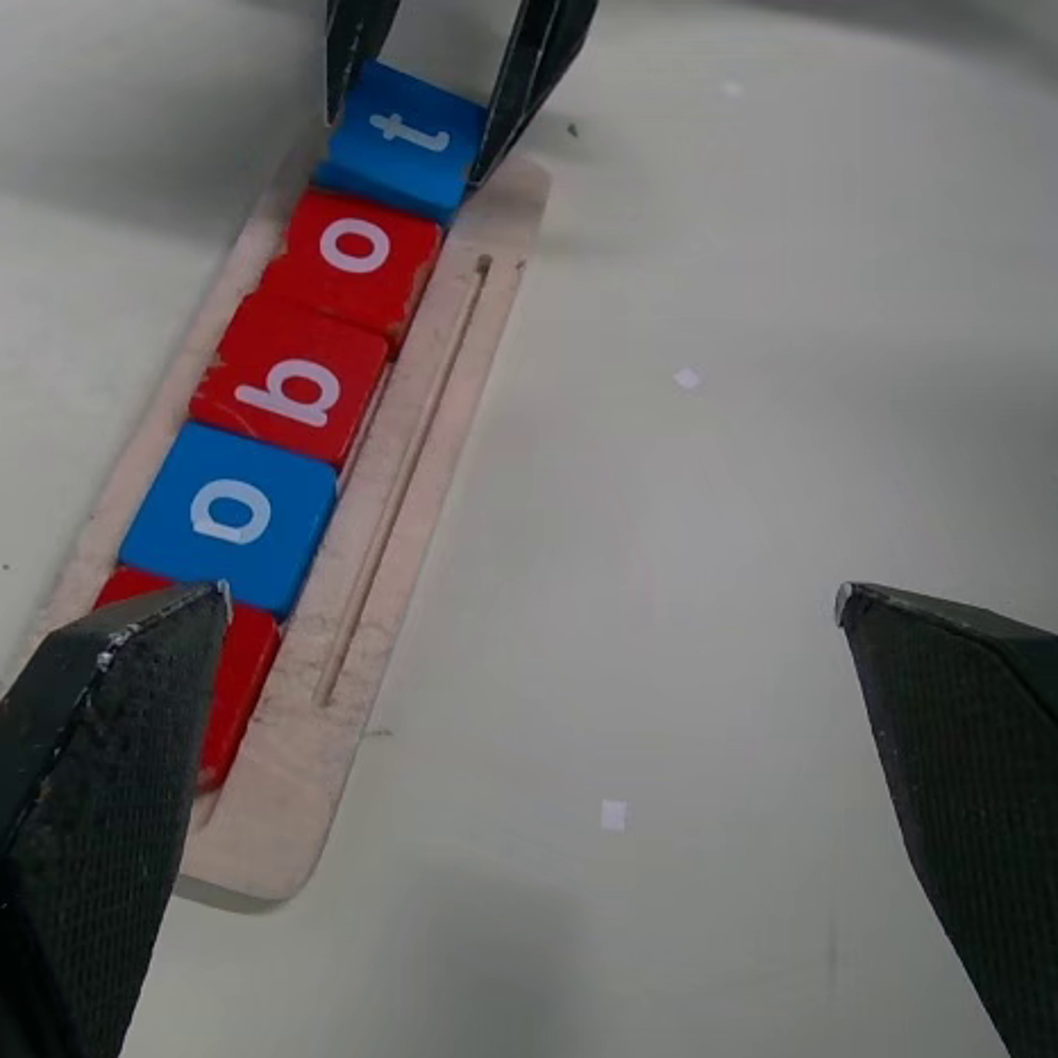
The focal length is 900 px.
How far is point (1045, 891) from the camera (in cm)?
6.7
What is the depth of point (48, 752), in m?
0.06
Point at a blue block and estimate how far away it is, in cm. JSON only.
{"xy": [234, 509], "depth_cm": 16.0}
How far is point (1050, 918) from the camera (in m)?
0.07
